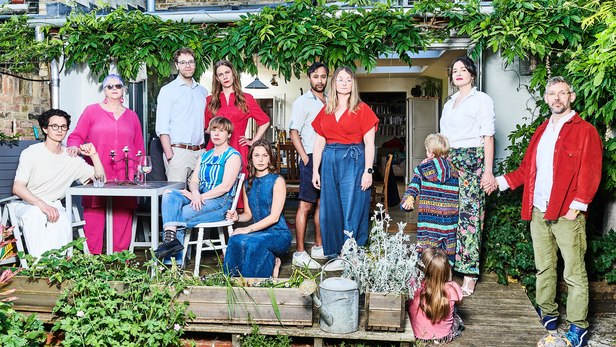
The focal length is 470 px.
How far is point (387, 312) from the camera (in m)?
2.455
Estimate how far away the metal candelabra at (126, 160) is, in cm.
367.4
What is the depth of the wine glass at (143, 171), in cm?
359.0
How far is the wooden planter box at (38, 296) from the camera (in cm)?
263.3
